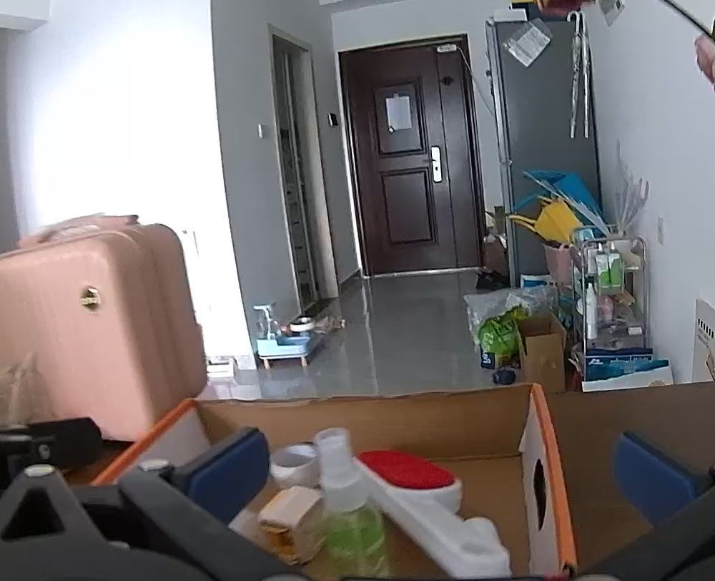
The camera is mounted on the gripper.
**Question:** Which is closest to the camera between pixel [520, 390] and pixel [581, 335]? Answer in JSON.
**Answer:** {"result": "pixel [520, 390]"}

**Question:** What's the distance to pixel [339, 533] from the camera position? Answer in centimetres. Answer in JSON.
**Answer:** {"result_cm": 27}

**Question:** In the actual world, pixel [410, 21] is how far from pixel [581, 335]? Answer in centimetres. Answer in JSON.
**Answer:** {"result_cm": 360}

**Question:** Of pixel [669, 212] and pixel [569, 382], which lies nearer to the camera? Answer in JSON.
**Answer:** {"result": "pixel [669, 212]"}

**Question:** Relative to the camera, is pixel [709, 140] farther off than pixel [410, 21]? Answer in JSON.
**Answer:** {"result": false}

